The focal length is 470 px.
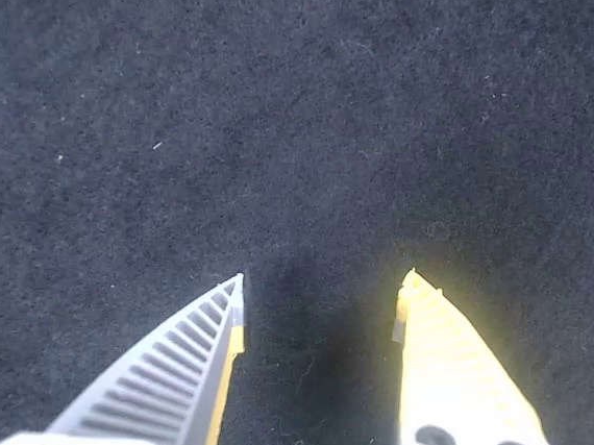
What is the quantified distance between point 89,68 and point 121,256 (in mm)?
56

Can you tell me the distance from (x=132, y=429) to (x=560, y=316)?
0.149m

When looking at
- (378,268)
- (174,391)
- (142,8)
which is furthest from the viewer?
(378,268)

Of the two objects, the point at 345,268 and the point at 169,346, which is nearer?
the point at 169,346

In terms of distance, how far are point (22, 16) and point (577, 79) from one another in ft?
0.560

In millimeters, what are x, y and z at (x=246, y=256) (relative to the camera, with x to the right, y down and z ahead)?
(-16, 11, 151)

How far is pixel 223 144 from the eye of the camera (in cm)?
14.4

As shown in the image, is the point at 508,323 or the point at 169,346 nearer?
the point at 169,346

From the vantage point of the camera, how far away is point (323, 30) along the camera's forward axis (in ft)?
0.470

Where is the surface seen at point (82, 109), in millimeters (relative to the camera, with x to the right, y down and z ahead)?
(-62, -33, 138)

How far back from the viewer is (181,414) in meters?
0.085

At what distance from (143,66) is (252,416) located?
11.6 cm

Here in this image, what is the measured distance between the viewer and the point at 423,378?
88mm

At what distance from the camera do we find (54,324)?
146 millimetres

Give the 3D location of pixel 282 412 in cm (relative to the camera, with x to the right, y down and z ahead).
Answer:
(-0.5, 6.4, 16.0)

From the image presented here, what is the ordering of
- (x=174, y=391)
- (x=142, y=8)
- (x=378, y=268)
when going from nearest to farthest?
1. (x=174, y=391)
2. (x=142, y=8)
3. (x=378, y=268)

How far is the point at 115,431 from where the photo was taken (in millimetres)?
81

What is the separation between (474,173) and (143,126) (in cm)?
10.6

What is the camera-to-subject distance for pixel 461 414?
3.11 inches

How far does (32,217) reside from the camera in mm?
141

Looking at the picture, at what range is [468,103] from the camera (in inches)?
6.00

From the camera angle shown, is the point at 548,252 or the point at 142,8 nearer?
the point at 142,8
